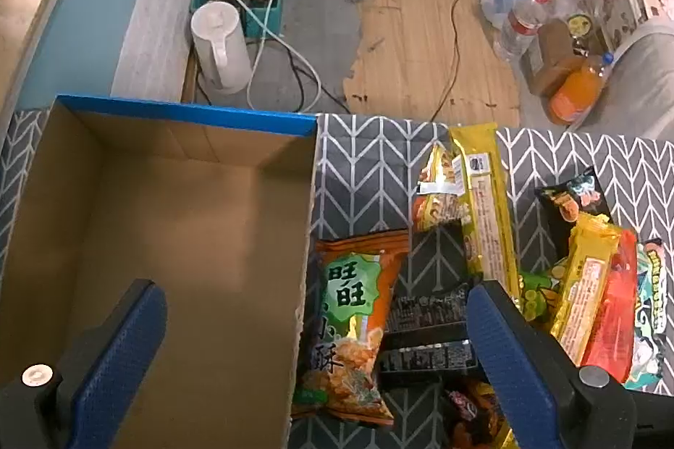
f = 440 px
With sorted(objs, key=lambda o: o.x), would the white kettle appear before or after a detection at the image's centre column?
before

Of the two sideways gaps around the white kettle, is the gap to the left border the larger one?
no

